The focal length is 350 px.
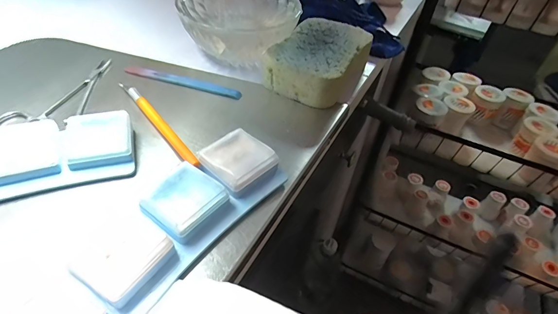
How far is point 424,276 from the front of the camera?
3.102ft

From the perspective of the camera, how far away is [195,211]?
0.686ft

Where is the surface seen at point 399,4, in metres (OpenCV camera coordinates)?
(0.177, -0.225, 0.515)

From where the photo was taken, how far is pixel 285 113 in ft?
1.02

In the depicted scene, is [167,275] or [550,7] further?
[550,7]

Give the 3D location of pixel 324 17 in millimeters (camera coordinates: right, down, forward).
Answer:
(51, -158, 397)

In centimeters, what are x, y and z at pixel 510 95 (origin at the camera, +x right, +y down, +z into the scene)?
(44.5, -11.7, 67.5)

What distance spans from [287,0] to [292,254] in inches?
26.55

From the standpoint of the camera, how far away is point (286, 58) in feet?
1.03

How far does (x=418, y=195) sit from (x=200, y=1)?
2.112ft

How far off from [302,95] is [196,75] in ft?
0.36

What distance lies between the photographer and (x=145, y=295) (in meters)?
0.18

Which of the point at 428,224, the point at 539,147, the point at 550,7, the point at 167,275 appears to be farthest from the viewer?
the point at 428,224

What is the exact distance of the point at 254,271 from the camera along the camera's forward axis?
0.91 m

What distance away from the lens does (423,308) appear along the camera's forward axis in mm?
926

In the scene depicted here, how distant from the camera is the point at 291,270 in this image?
0.91 m

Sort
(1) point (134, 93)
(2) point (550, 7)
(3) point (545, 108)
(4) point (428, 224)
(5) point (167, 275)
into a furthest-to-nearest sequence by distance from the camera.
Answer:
(4) point (428, 224), (3) point (545, 108), (2) point (550, 7), (1) point (134, 93), (5) point (167, 275)

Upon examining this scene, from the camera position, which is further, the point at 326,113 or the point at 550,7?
the point at 550,7

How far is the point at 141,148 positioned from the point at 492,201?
0.84 metres

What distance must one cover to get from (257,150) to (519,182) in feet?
1.83

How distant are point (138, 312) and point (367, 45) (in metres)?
0.31

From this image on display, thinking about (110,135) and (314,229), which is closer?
(110,135)

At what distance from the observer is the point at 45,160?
23.5cm
